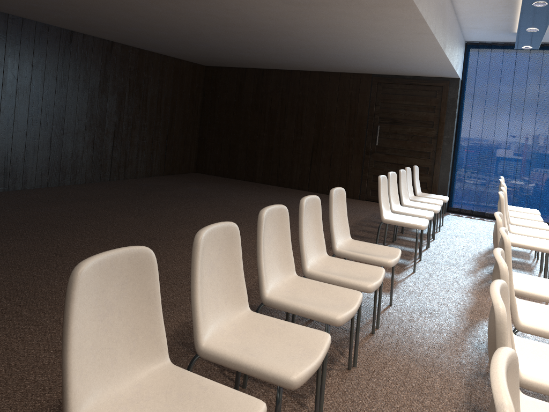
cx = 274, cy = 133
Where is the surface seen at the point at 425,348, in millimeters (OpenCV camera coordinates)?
(979, 1397, 3047)

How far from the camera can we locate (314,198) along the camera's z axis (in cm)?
320

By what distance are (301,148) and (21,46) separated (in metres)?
5.35

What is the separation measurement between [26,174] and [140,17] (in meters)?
3.07

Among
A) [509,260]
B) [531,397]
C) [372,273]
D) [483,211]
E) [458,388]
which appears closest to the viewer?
[531,397]

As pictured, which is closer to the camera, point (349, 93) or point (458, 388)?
point (458, 388)

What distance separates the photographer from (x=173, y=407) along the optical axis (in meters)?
1.47

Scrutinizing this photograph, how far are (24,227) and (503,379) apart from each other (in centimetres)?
506

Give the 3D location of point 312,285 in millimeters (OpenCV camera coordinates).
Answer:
(218, 862, 2672)

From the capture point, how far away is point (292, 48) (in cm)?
695

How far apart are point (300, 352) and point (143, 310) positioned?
2.20ft

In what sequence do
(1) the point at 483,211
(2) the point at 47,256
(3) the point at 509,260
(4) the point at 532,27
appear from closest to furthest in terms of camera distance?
1. (3) the point at 509,260
2. (2) the point at 47,256
3. (4) the point at 532,27
4. (1) the point at 483,211

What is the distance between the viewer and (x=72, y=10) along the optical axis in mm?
5713

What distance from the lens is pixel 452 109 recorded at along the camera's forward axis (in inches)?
333

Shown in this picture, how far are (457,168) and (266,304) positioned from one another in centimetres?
707

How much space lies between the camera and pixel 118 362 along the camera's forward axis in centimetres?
154

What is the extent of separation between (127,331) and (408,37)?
4571mm

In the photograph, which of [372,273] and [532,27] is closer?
[372,273]

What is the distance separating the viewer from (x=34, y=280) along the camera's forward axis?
3.53 meters

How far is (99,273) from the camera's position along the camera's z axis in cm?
149

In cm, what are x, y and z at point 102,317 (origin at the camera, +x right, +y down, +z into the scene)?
(-55, 59, 151)

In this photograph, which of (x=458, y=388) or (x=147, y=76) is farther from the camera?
(x=147, y=76)

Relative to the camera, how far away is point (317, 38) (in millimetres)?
5969
